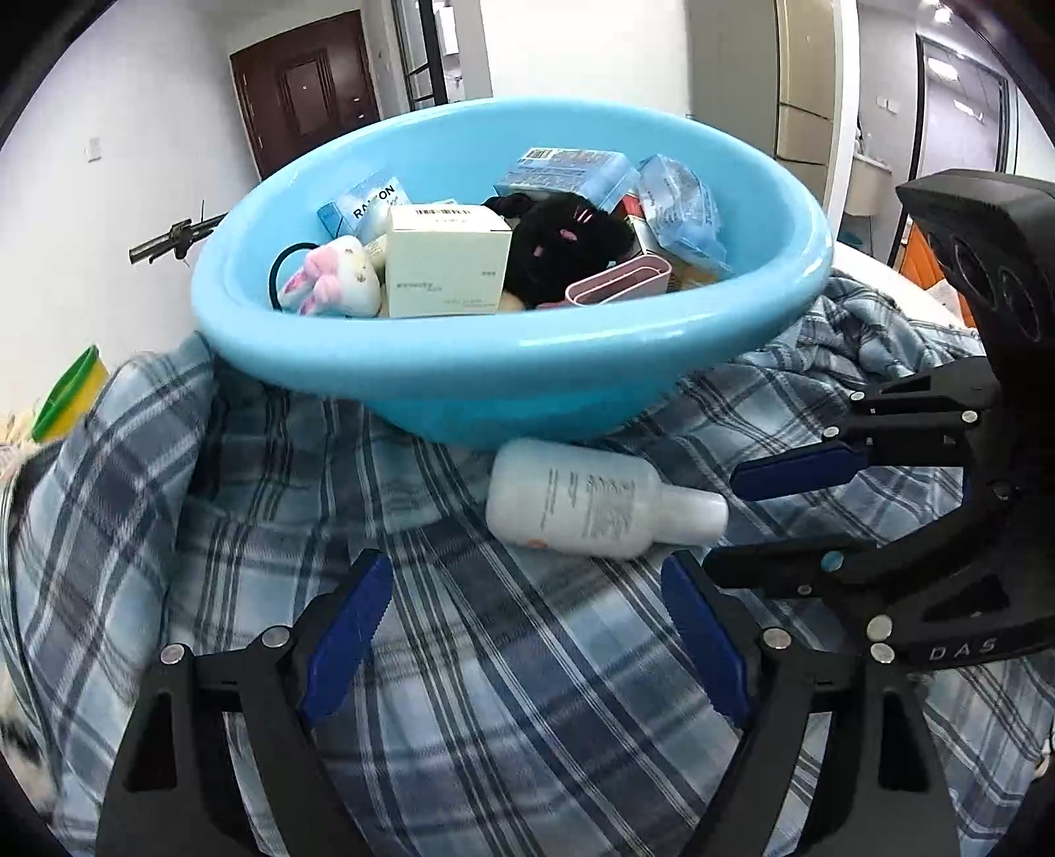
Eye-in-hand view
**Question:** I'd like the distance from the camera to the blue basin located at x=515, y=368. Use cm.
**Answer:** It's about 7.5 cm away.

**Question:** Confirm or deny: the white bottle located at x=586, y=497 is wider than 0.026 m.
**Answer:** Yes

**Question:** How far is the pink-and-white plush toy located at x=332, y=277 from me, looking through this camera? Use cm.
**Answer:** Depth: 15.6 cm.

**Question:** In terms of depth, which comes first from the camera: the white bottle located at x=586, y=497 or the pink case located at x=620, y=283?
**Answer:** It looks like the white bottle is nearer.

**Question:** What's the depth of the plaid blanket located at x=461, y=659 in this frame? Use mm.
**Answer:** 129 mm.

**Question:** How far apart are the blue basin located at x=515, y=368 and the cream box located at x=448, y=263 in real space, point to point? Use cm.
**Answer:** About 10.5 cm apart.

